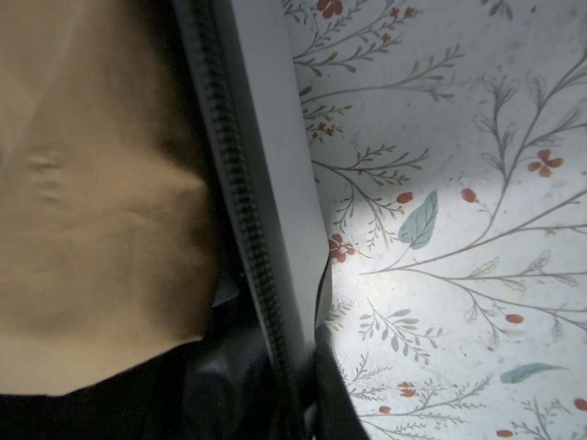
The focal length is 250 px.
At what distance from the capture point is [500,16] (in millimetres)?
104

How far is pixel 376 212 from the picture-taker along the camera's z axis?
144mm

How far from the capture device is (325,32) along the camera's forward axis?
5.02 inches

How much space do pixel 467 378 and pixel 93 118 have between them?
21.5 centimetres

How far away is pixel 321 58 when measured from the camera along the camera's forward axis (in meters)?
0.13

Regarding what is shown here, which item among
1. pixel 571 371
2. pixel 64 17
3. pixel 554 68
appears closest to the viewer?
pixel 64 17

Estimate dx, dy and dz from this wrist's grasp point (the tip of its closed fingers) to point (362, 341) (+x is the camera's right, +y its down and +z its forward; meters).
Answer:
(0.046, 0.030, 0.075)

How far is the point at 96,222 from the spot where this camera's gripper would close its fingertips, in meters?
0.08

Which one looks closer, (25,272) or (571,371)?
(25,272)

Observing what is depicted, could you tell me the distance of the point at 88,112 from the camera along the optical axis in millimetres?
57

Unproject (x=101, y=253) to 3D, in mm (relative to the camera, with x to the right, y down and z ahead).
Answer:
(-50, 8, 66)

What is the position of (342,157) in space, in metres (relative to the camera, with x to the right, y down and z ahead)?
(0.028, -0.034, 0.142)

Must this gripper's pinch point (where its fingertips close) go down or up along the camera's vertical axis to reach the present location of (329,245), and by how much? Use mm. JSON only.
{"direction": "up", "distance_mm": 33}

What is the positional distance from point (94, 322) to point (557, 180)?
19.0cm

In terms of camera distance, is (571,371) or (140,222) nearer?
(140,222)

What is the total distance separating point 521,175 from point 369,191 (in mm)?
72

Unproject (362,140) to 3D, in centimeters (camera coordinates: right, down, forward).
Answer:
(3.9, -4.2, 13.6)

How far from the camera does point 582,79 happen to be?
10.1 centimetres

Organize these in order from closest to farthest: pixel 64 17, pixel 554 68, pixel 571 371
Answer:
1. pixel 64 17
2. pixel 554 68
3. pixel 571 371

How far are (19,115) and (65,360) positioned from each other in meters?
0.06

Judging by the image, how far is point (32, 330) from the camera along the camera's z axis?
0.07m

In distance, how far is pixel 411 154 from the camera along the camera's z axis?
0.13m

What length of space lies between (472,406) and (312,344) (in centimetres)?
15.2

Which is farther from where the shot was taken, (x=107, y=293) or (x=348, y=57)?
(x=348, y=57)

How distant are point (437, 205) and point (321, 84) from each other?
3.52 inches

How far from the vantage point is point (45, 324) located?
0.07 metres

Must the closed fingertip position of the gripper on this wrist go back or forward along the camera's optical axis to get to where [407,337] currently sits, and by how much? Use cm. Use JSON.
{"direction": "forward", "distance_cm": 6.3}
